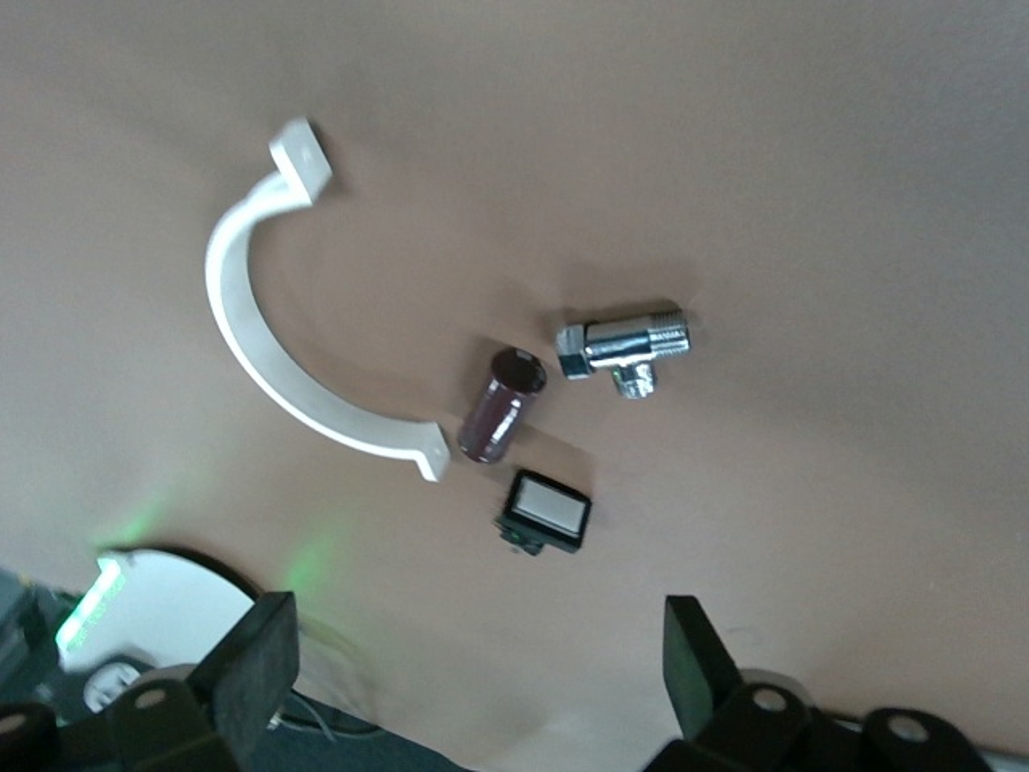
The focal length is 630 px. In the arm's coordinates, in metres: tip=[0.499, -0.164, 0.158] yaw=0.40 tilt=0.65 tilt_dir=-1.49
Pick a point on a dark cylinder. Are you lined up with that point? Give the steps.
Dark cylinder: pixel (500, 404)
Spot straight below the gripper: (576, 301)
Error right in the picture: about -0.032 m
Error up in the picture: about -0.047 m
Picture right, in the arm's axes = (cos(yaw), sin(yaw)) = (cos(0.40), sin(0.40)) = (0.921, 0.389)
Picture up, in the arm's axes = (-sin(yaw), cos(yaw)) = (-0.389, 0.921)
Move = error right * picture right + error up * picture up = -0.032 * (0.921, 0.389) + (-0.047) * (-0.389, 0.921) = (-0.011, -0.056) m
Goal = tip + move = (0.499, -0.164) + (-0.011, -0.056) = (0.488, -0.220) m
Distance to move = sqrt((-0.011)^2 + (-0.056)^2) = 0.057 m
Lined up (within 0.02 m)? 0.057 >= 0.02, so no
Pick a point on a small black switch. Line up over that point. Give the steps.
Small black switch: pixel (545, 512)
Spot straight below the gripper: (576, 301)
Error right in the picture: about -0.009 m
Error up in the picture: about -0.133 m
Picture right, in the arm's axes = (cos(yaw), sin(yaw)) = (cos(0.40), sin(0.40)) = (0.921, 0.389)
Picture up, in the arm's axes = (-sin(yaw), cos(yaw)) = (-0.389, 0.921)
Move = error right * picture right + error up * picture up = -0.009 * (0.921, 0.389) + (-0.133) * (-0.389, 0.921) = (0.043, -0.126) m
Goal = tip + move = (0.499, -0.164) + (0.043, -0.126) = (0.542, -0.290) m
Distance to move = sqrt(0.043^2 + (-0.126)^2) = 0.133 m
Lined up before the move (within 0.02 m)? 0.133 >= 0.02, so no
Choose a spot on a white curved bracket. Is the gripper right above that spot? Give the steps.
White curved bracket: pixel (275, 344)
Spot straight below the gripper: (576, 301)
Error right in the picture: about -0.169 m
Error up in the picture: about -0.049 m
Picture right, in the arm's axes = (cos(yaw), sin(yaw)) = (cos(0.40), sin(0.40)) = (0.921, 0.389)
Picture up, in the arm's axes = (-sin(yaw), cos(yaw)) = (-0.389, 0.921)
Move = error right * picture right + error up * picture up = -0.169 * (0.921, 0.389) + (-0.049) * (-0.389, 0.921) = (-0.137, -0.111) m
Goal = tip + move = (0.499, -0.164) + (-0.137, -0.111) = (0.362, -0.275) m
Distance to move = sqrt((-0.137)^2 + (-0.111)^2) = 0.176 m
Lined up (within 0.02 m)? 0.176 >= 0.02, so no
